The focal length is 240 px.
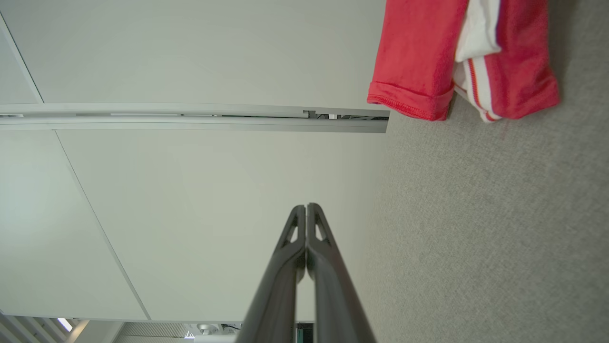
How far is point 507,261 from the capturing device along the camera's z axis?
152 millimetres

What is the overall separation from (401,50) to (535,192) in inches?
5.05

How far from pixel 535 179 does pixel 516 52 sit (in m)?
0.074

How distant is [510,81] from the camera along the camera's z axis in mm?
122

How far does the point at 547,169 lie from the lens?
0.128 m

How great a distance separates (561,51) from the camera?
0.115 m

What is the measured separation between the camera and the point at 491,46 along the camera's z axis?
0.378ft

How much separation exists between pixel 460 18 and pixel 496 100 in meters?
0.050

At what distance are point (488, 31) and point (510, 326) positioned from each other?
180mm

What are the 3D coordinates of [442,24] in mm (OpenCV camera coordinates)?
(83, -88, 138)

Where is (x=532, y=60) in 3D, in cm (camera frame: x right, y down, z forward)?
(11.4, -5.5, 11.2)

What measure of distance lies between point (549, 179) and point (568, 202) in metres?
0.015

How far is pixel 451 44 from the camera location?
13.6 centimetres

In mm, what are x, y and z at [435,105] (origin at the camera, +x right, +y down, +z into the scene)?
(89, -44, 157)

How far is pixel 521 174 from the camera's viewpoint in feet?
0.470

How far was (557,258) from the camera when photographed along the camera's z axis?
12.1cm

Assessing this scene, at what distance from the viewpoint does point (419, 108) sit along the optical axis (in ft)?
0.547

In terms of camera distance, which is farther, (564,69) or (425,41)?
(425,41)
